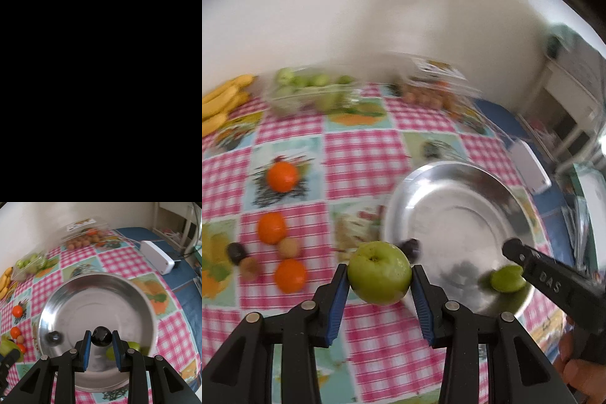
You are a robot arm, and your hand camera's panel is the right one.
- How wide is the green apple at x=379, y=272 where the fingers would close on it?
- About 3.6 cm
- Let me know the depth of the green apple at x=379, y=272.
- About 9.7 cm
